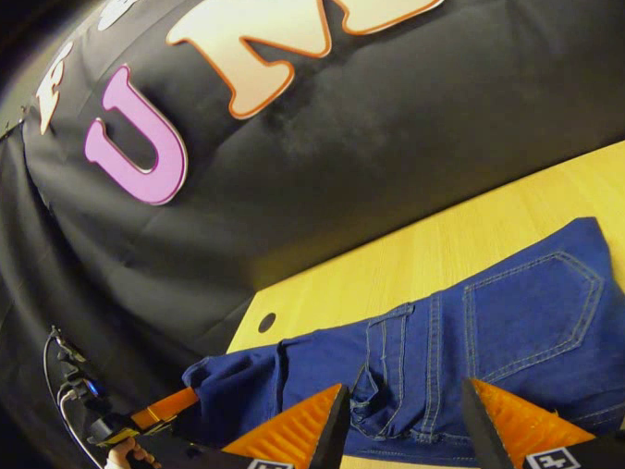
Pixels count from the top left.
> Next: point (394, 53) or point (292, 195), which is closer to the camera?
point (394, 53)
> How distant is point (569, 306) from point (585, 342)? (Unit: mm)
38
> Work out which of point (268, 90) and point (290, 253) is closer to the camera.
point (268, 90)
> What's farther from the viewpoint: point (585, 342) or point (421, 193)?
point (421, 193)
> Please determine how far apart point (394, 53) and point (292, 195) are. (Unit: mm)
316
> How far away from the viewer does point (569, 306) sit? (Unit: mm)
148
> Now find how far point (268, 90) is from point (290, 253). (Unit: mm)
361
